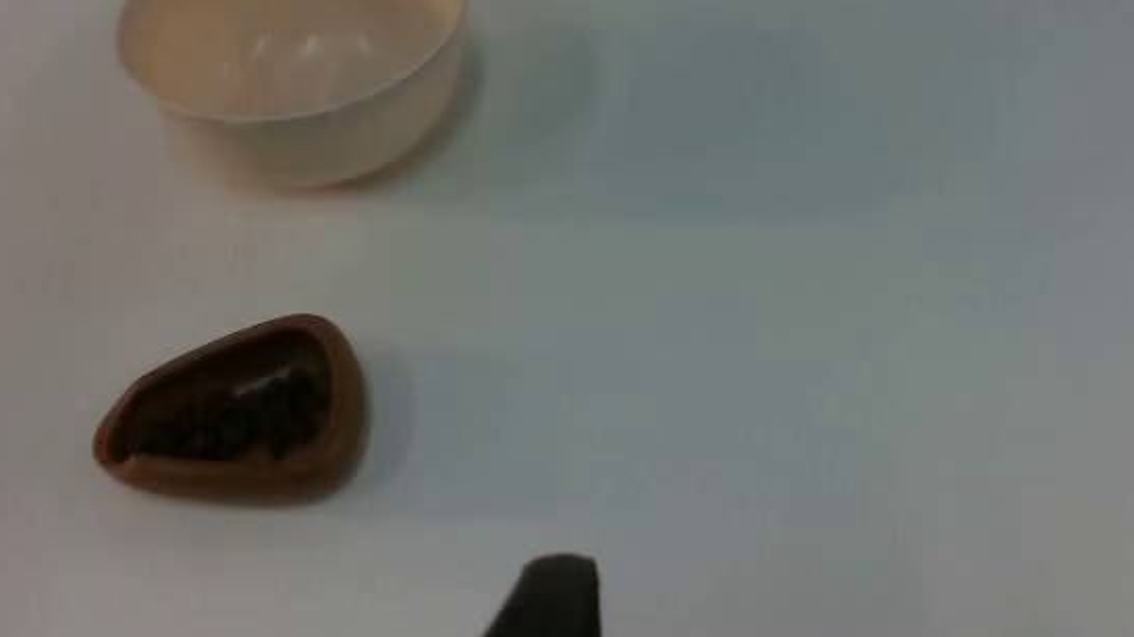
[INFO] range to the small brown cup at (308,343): 0.481 metres
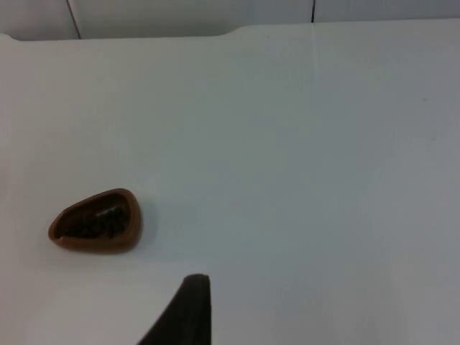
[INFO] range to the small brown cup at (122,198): 0.482 metres
